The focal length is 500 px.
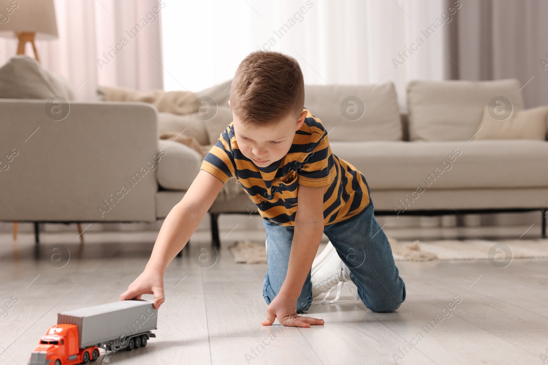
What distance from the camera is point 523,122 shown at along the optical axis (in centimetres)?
290

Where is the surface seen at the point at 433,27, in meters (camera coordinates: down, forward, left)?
(-1.20, 3.85, -1.24)

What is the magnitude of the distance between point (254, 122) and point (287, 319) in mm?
388

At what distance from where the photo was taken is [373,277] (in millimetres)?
1157

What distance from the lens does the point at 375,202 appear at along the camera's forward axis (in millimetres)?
2327

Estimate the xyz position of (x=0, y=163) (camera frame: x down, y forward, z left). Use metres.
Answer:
(-0.07, 1.92, 1.05)

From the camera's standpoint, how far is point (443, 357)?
768 millimetres

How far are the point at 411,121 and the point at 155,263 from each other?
2600mm

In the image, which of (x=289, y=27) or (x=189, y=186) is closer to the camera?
(x=189, y=186)

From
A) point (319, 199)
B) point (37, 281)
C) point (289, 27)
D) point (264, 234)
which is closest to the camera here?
point (319, 199)

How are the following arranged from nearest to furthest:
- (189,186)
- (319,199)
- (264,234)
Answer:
(319,199), (189,186), (264,234)

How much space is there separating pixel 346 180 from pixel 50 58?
3.03 meters

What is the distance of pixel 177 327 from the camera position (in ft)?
3.22

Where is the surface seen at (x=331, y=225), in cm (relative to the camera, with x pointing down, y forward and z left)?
(10, 118, -14)

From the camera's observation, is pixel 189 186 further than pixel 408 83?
No

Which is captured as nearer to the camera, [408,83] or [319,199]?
[319,199]

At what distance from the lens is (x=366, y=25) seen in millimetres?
3758

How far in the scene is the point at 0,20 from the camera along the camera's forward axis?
2.99 m

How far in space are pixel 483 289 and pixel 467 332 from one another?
460mm

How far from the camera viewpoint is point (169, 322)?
1.01 meters

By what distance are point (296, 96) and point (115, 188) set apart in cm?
131

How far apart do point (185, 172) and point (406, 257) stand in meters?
0.94

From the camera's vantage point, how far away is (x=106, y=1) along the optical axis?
3.53 metres
